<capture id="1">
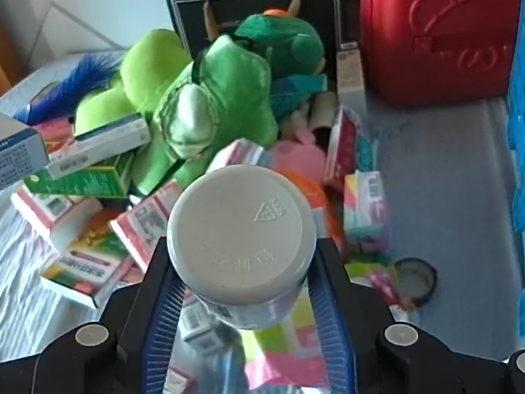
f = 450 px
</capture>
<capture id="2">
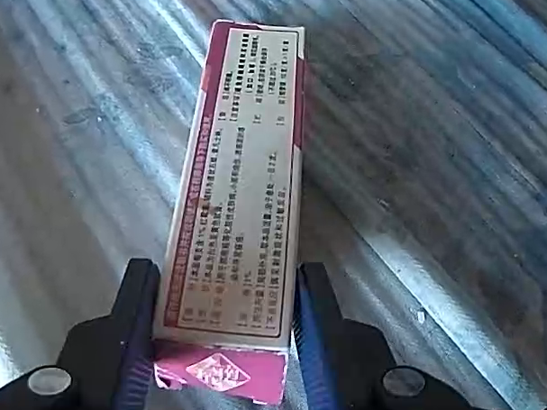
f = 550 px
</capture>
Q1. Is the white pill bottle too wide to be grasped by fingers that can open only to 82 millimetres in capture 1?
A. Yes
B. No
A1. B

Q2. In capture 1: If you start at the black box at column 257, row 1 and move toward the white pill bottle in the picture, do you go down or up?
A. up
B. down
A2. B

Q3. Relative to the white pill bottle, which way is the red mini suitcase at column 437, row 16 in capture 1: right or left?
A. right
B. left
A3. A

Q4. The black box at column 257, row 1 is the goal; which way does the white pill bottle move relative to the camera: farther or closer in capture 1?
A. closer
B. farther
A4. B

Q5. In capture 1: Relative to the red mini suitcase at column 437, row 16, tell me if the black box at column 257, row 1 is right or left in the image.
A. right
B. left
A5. B

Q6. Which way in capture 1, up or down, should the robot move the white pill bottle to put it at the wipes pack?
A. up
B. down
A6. B

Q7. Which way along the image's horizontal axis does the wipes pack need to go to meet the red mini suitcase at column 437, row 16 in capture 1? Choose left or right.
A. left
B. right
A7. B

